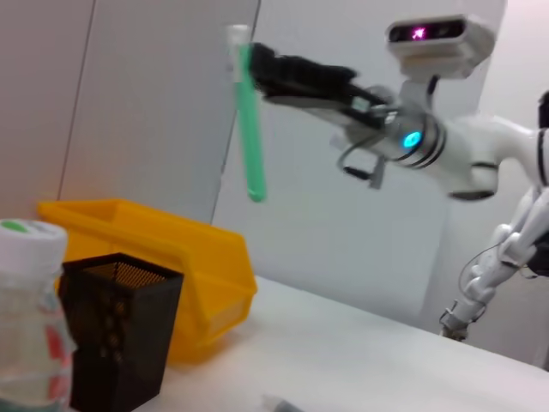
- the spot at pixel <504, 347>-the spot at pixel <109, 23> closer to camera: the spot at pixel <109, 23>
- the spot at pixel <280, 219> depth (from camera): 937 millimetres
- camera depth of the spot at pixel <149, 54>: 675 millimetres
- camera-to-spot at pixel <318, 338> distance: 693 millimetres
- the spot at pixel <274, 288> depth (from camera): 881 millimetres
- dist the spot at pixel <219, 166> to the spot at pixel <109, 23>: 392 millimetres
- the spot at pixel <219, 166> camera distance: 950 millimetres
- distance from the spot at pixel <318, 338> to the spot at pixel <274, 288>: 199 millimetres
